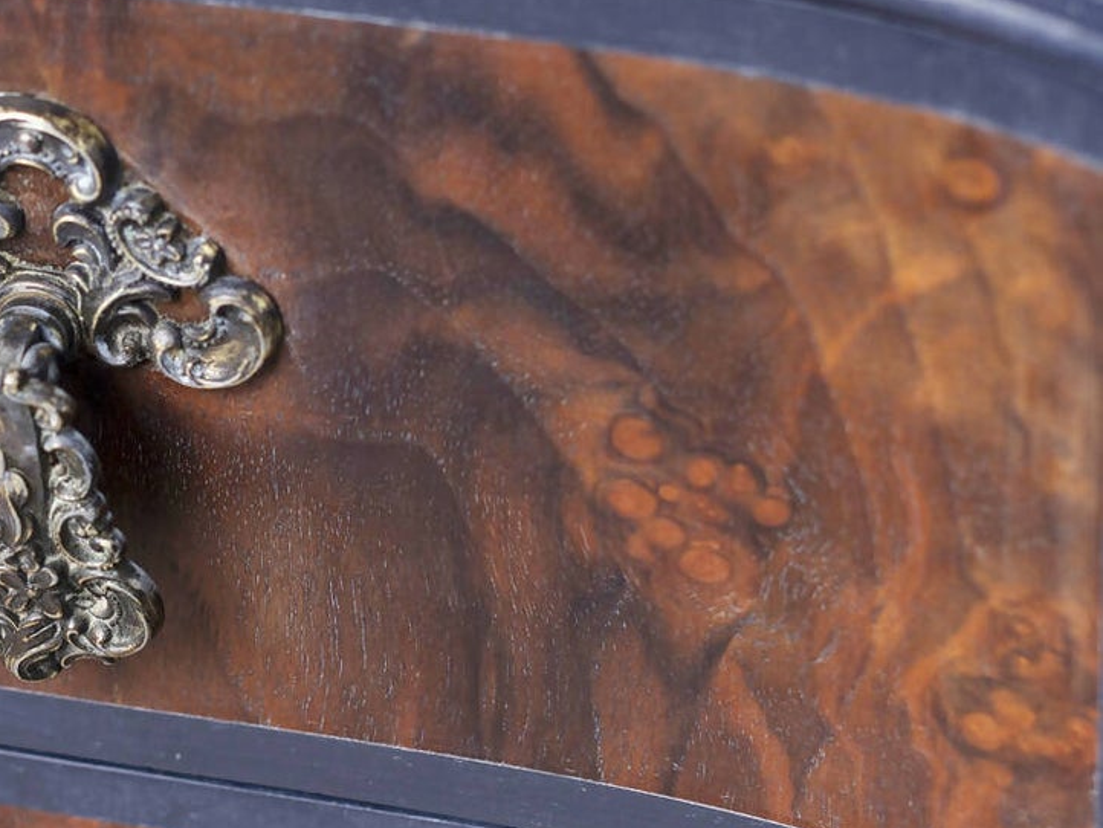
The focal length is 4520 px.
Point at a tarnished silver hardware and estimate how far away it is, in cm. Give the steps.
Location: (6, 385)
Edges: (25, 95), (37, 677)
Apparent size = sqrt((37 - 25)**2 + (677 - 95)**2) = 582 px
True size ~ 8.0 cm
Distance = focal length * true size / apparent size = 4520 * 8.0 / 582 = 62.1 cm
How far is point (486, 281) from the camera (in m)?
0.600
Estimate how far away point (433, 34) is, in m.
0.583
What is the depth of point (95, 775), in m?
0.675
